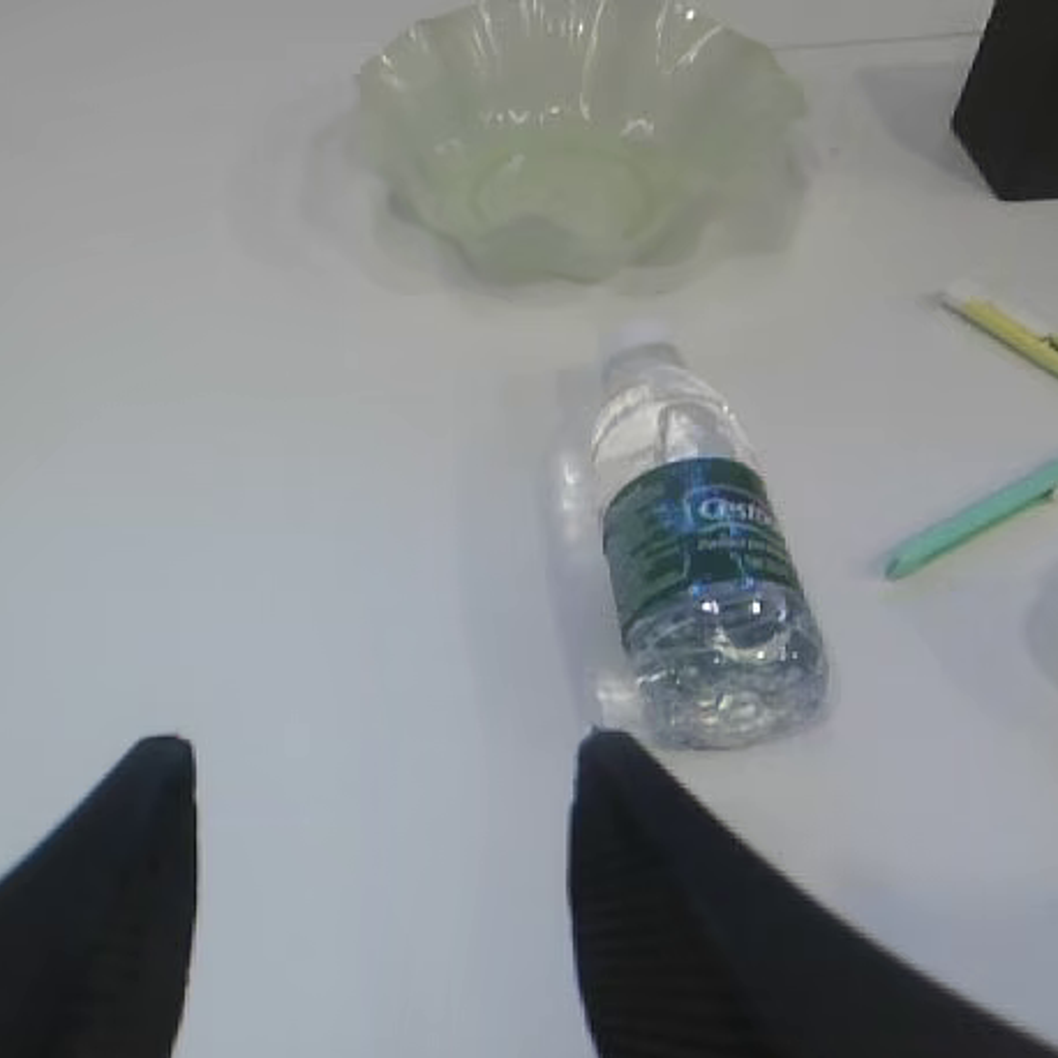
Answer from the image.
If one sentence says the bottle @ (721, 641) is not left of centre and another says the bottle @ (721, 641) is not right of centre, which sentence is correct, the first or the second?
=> the first
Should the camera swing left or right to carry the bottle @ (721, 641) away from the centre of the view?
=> left
